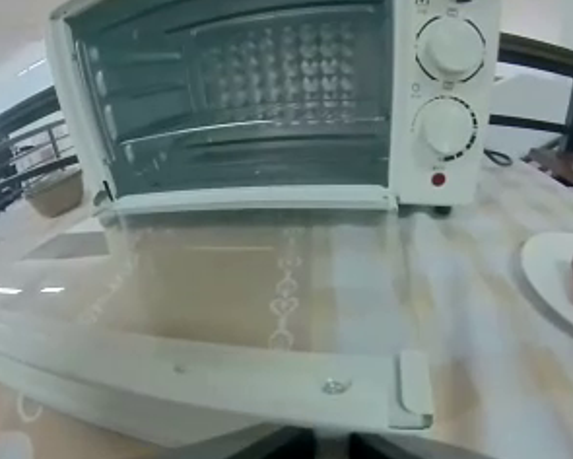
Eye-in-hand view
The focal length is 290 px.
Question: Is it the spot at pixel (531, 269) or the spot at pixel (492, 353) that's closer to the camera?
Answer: spot at pixel (492, 353)

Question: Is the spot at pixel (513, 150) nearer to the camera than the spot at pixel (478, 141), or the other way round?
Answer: spot at pixel (478, 141)

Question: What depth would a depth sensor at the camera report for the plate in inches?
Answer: 6.3

